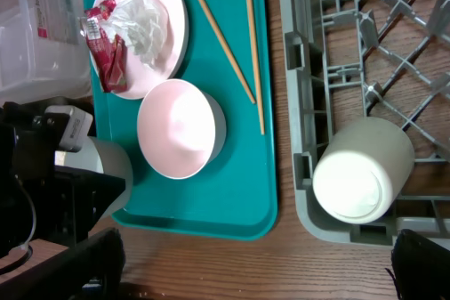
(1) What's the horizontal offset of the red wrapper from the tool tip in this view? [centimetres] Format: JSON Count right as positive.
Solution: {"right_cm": -21.8}
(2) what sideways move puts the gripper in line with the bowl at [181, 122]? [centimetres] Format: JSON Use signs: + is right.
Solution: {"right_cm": -10.3}
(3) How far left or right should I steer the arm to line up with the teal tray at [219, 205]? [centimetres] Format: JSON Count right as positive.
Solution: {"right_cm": -5.2}
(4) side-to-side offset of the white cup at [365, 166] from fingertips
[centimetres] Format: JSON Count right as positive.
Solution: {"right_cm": 7.2}
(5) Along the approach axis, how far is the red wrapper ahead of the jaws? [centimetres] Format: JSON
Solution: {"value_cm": 35.8}
